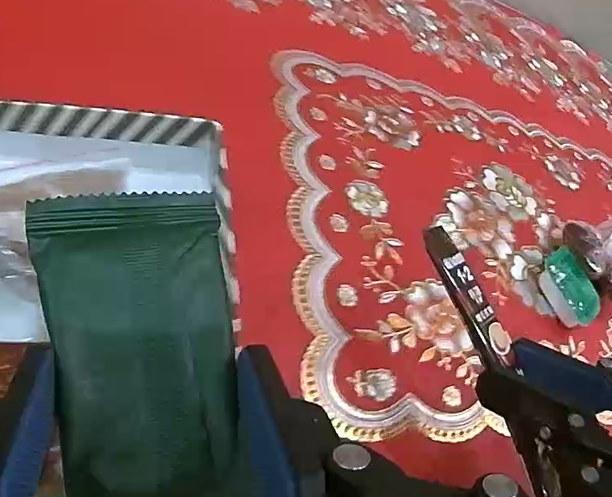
How far is pixel (58, 151) from me, looking through this camera?
[A] 1054 millimeters
[B] 222 millimeters
[C] 483 millimeters
B
Tell me: pixel (51, 120) or pixel (157, 344), which is nearer the camera?
[A] pixel (157, 344)
[B] pixel (51, 120)
A
Between pixel (522, 109) and pixel (516, 427), what's closest to the camera?
[A] pixel (516, 427)
[B] pixel (522, 109)
A
checking depth order, pixel (141, 431) or pixel (524, 166) nearer the camera?
[A] pixel (524, 166)
[B] pixel (141, 431)
B
how far apart pixel (157, 344) and pixel (141, 431)
[A] 22 millimeters
[B] 46 millimeters
[C] 10 millimeters
A
